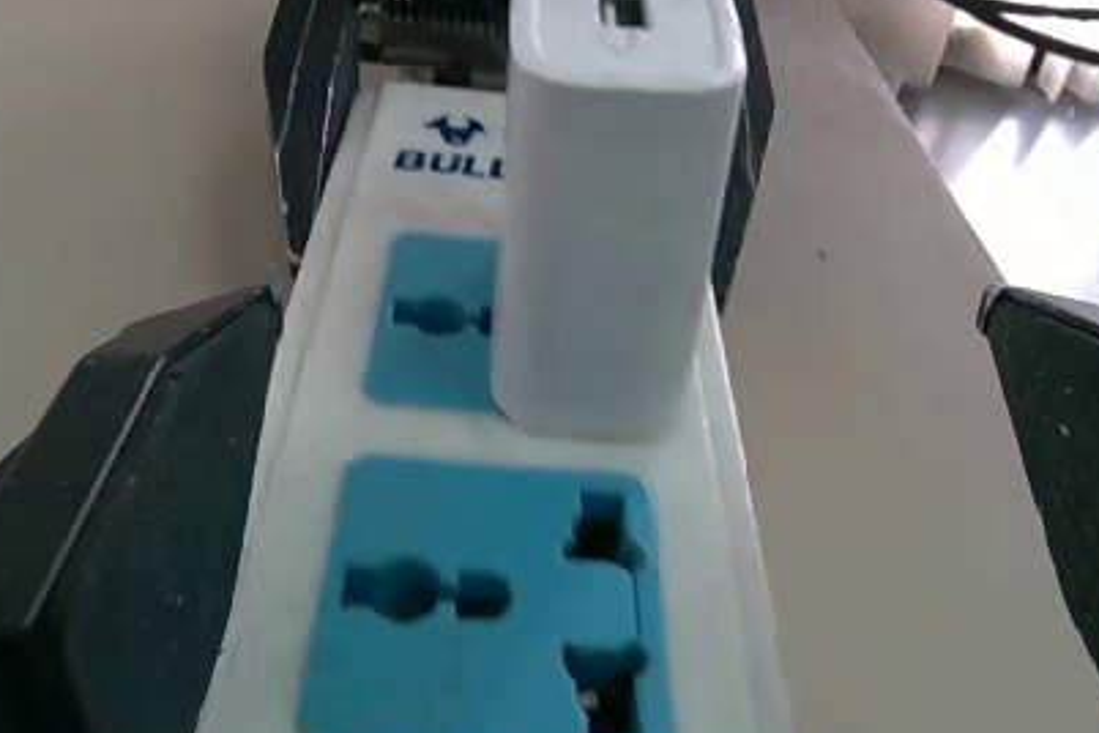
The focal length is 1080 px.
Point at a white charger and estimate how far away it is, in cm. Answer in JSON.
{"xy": [616, 173], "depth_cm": 10.7}
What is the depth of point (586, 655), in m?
0.10
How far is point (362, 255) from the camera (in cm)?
14.8
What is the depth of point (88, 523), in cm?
6.3
